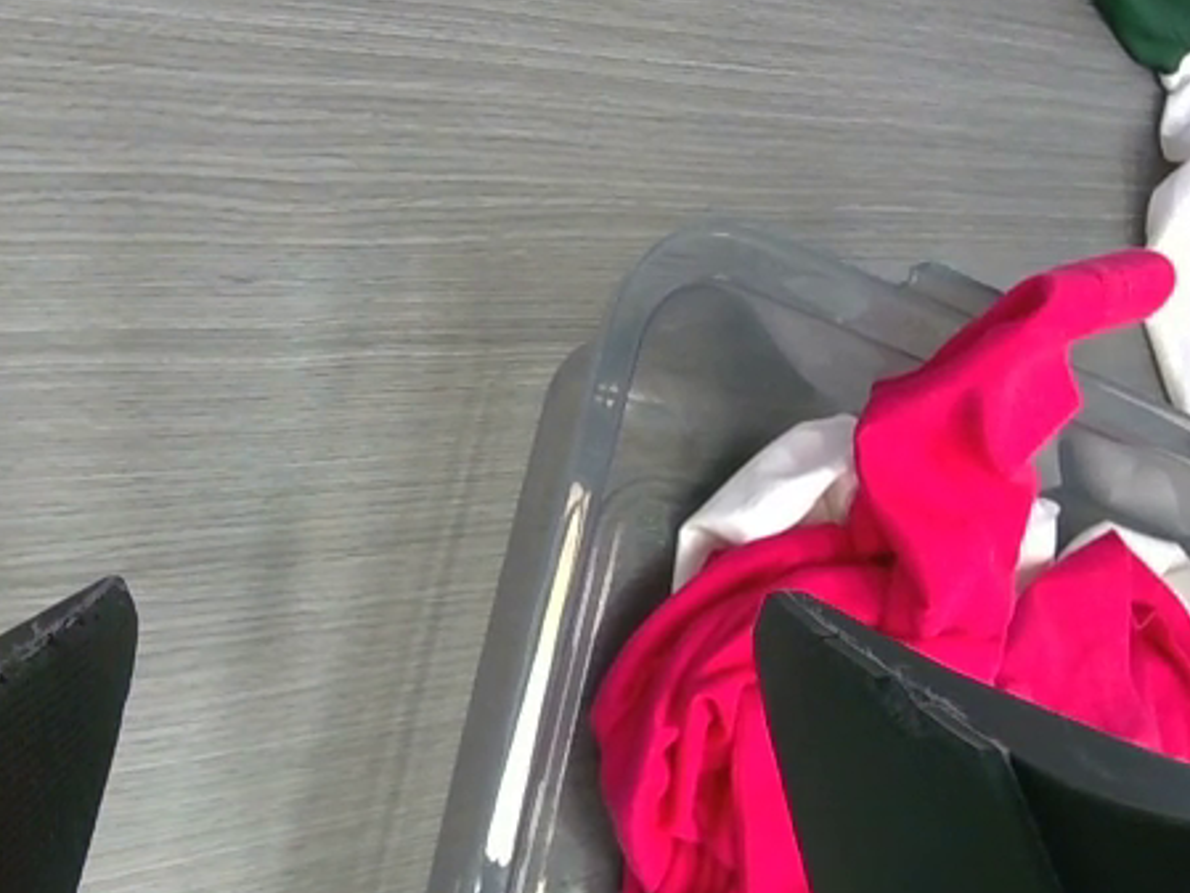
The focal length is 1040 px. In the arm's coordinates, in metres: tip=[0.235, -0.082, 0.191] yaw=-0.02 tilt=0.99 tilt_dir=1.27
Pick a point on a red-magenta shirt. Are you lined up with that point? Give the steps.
Red-magenta shirt: pixel (950, 520)
Going straight down, the gripper lands at: (225, 561)
Gap right in the image ≈ 0.209 m
Gap up in the image ≈ 0.013 m
Image right, in the arm's axes = (cos(yaw), sin(yaw)) = (cos(-0.02), sin(-0.02)) = (1.000, -0.020)
Image up, in the arm's axes = (-sin(yaw), cos(yaw)) = (0.020, 1.000)
Move = gap right * image right + gap up * image up = 0.209 * (1.000, -0.020) + 0.013 * (0.020, 1.000) = (0.209, 0.009) m
Target = tip + move = (0.235, -0.082) + (0.209, 0.009) = (0.444, -0.073) m
Distance to move = sqrt(0.209^2 + 0.009^2) = 0.209 m
Lined up (within 0.02 m)? 0.209 >= 0.02, so no
